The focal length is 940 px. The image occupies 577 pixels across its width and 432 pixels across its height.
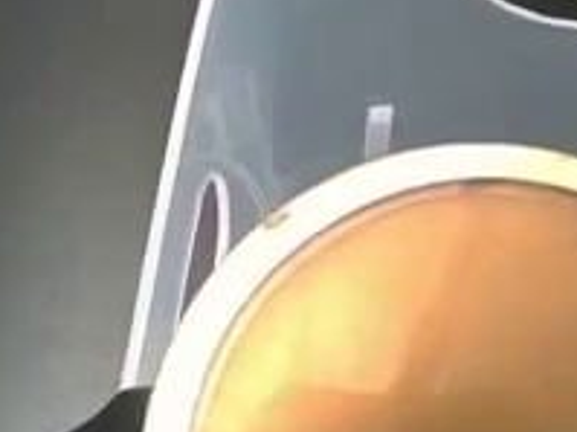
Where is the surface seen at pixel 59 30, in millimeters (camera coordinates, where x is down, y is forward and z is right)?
(-44, 233, -54)

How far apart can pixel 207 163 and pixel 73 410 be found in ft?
0.273

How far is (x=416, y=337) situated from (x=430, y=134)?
4.36 inches

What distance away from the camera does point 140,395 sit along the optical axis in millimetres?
103

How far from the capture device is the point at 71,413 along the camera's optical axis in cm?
20.2

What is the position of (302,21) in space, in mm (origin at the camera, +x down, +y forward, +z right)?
(-31, 154, 3)

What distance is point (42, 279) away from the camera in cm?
21.2

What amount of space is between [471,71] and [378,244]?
94 millimetres

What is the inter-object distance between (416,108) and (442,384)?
0.106 meters

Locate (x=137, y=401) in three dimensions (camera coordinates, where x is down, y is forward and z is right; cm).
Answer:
(2.0, 10.1, -1.6)

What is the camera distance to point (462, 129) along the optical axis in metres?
0.186

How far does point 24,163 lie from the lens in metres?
0.221

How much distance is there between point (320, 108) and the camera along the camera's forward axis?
17.0 centimetres

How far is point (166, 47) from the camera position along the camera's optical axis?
0.230 m

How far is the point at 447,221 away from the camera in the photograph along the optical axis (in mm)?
84

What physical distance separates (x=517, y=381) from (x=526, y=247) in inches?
0.47

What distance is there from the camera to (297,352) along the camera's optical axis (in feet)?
0.269
